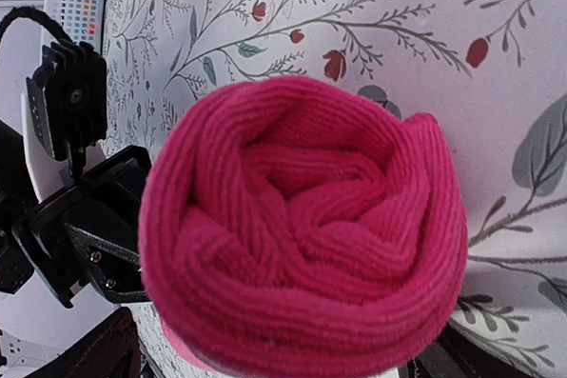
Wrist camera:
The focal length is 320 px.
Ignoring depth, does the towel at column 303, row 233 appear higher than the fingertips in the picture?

yes

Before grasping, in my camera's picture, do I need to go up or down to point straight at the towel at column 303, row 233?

up

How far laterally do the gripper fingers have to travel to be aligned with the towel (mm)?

6 right

